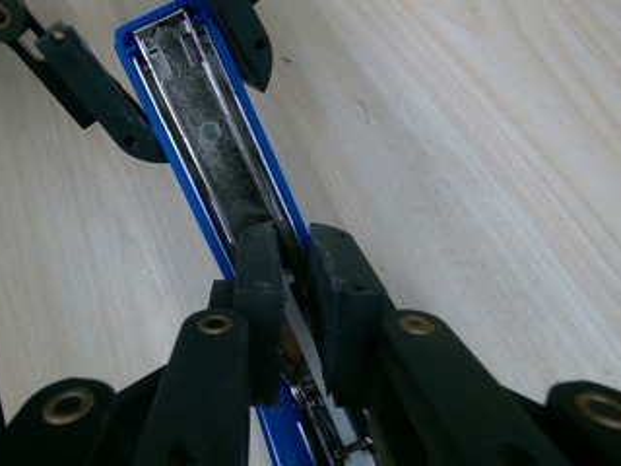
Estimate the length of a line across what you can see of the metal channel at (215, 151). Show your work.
Real span ≈ 1.7 cm
Edges: (185, 165), (253, 134)
Apparent span = √((253 − 185)² + (165 − 134)²) = 75 px
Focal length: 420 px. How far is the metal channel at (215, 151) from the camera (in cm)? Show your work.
Distance = focal length × real span ÷ apparent span = 420 × 1.7 ÷ 75 = 9.5 cm
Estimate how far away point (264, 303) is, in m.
0.074
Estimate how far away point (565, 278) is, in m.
0.145
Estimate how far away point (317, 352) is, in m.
0.100
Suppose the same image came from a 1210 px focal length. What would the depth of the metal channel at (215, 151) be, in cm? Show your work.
Distance = focal length × real span ÷ apparent span = 1210 × 1.7 ÷ 75 = 27.4 cm
